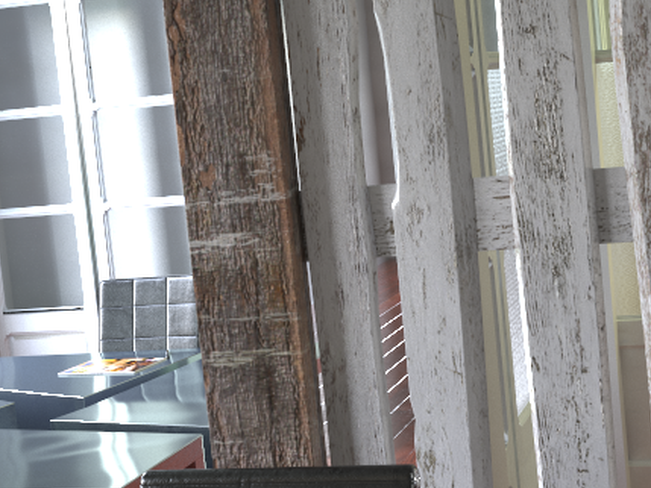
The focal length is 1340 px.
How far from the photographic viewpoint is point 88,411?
165 inches

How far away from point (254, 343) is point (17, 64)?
4.44m

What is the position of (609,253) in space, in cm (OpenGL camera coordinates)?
(93, -3, -433)

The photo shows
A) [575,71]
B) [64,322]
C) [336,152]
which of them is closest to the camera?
[575,71]

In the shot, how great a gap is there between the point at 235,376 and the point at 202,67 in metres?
0.51

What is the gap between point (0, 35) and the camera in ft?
20.9

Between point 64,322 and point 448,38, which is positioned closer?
point 448,38

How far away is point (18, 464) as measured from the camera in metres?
3.65

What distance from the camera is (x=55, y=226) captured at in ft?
21.0

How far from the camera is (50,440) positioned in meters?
3.88

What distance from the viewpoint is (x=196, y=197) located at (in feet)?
7.33

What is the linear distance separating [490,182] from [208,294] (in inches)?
19.8

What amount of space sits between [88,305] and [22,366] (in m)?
0.91

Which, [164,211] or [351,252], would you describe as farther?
[164,211]

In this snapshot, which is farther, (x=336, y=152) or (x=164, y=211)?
(x=164, y=211)

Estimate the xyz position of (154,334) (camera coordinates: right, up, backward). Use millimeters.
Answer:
(-651, -344, -5246)

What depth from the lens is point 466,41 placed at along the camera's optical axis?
2.53 m

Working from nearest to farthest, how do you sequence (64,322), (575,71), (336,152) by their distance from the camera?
(575,71) < (336,152) < (64,322)

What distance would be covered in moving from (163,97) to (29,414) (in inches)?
65.9

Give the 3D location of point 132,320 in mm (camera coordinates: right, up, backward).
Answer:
(-736, -293, -5281)

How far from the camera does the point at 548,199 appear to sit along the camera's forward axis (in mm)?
2091

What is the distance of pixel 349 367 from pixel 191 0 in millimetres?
651

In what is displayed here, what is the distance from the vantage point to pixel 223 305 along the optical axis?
224 centimetres
